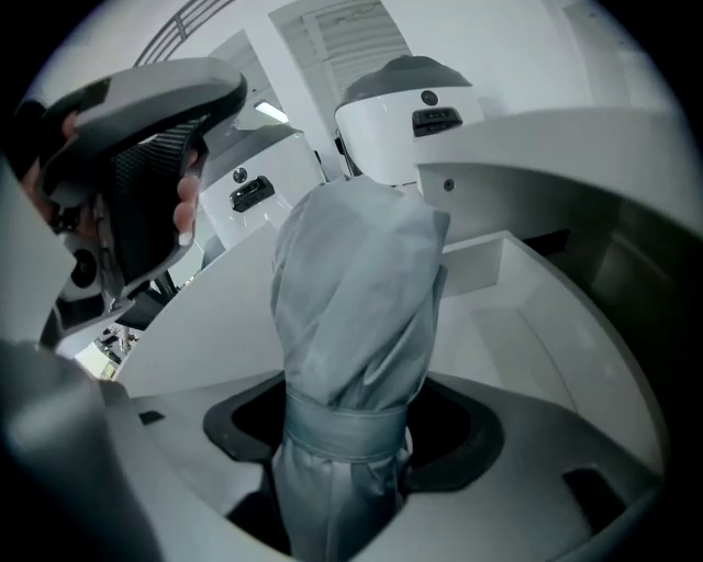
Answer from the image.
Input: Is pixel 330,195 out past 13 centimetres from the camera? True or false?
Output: False.
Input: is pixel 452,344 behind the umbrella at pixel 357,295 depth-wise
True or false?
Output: True.
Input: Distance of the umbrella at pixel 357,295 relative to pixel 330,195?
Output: 4.6 centimetres.
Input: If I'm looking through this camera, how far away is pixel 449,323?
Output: 22.2 centimetres.
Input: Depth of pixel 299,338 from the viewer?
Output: 6.4 centimetres.
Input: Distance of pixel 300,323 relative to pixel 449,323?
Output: 23.1 centimetres.
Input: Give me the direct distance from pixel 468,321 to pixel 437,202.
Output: 17.2 centimetres.
